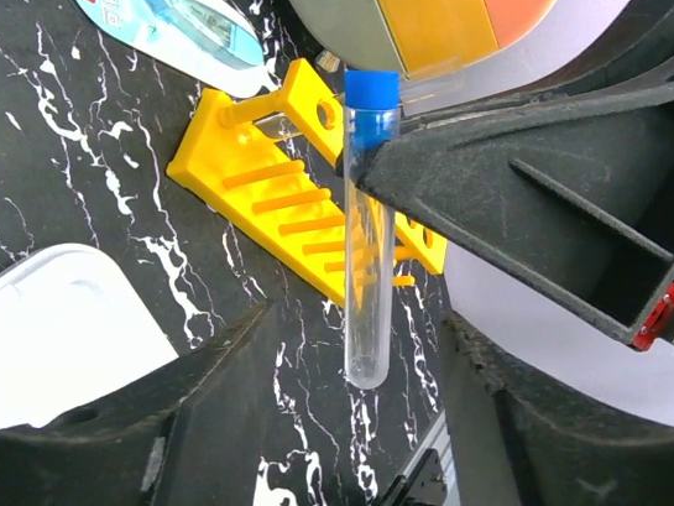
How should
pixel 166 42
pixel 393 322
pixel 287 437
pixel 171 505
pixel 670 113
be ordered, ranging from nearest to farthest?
1. pixel 171 505
2. pixel 670 113
3. pixel 166 42
4. pixel 287 437
5. pixel 393 322

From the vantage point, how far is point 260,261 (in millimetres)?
426

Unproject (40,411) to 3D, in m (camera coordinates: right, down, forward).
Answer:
(-0.146, 0.078, 0.269)

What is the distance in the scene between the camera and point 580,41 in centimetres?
56.0

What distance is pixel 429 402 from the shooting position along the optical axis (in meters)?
0.641

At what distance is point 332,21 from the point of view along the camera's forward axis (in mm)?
453

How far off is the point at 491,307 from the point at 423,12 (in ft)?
1.391

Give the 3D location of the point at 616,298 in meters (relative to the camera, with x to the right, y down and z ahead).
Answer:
(0.073, 0.012, 0.136)

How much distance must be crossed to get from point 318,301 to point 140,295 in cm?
18.0

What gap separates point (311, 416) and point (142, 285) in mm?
195

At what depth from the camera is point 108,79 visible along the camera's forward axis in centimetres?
33.3

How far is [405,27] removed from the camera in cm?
43.1

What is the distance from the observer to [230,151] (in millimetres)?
392

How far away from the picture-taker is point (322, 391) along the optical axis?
0.474 meters

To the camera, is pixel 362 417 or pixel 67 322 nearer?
pixel 67 322

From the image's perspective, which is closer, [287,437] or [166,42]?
[166,42]

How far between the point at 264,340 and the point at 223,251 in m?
0.276

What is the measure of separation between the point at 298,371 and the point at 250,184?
0.161m

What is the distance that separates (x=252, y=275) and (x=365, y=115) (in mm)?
310

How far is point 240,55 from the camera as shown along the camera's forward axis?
0.404 m

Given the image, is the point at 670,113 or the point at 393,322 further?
the point at 393,322

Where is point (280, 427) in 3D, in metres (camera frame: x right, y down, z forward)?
(-0.045, 0.138, 0.426)

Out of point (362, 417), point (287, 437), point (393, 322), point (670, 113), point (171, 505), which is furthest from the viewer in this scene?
point (393, 322)
